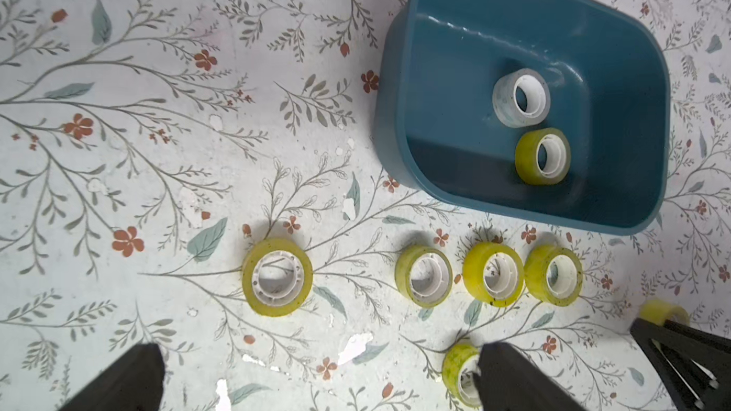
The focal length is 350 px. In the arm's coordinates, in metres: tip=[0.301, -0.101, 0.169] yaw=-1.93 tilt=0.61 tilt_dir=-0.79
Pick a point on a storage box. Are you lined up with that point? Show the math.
Storage box: at (461, 14)
Where the gripper would land if lowered vertically: (267, 258)
Error right in the picture ≈ 0.164 m
Error up in the picture ≈ 0.187 m
Picture right, in the arm's axes = (cos(yaw), sin(yaw)) = (cos(-1.93), sin(-1.93)) = (-0.352, -0.936)
Picture up, in the arm's axes = (-sin(yaw), cos(yaw)) = (0.936, -0.352)
Move = error right × picture right + error up × picture up = 0.164 × (-0.352, -0.936) + 0.187 × (0.936, -0.352) = (0.117, -0.219) m
Goal = tip + move = (0.301, -0.101) + (0.117, -0.219) = (0.418, -0.320) m
Distance to move = √(0.117² + (-0.219)²) = 0.248 m
Lined up (within 0.02 m)? 0.248 ≥ 0.02, so no
